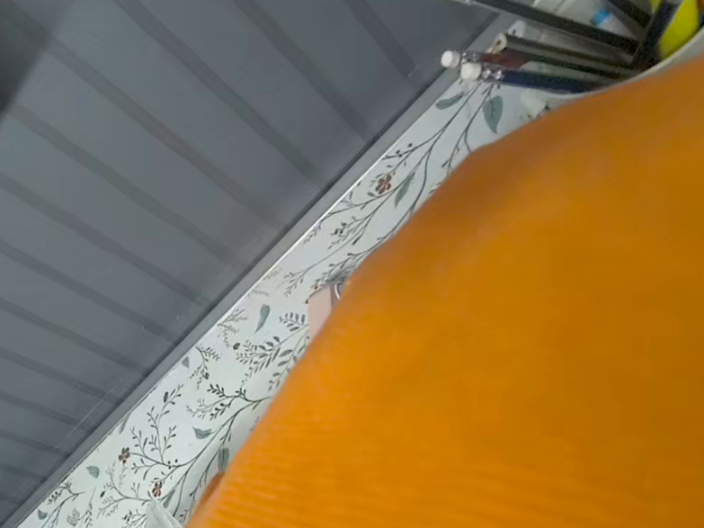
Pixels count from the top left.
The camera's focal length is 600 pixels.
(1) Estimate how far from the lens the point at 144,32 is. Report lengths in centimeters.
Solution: The depth is 45 centimeters.
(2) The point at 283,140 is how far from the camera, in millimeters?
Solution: 559 millimeters, roughly.
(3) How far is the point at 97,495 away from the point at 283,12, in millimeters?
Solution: Close to 474 millimeters.
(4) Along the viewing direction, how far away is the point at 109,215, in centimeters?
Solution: 52 centimeters, roughly.
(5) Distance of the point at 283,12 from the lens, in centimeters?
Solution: Maybe 50 centimeters.
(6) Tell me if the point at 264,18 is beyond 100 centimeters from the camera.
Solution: No
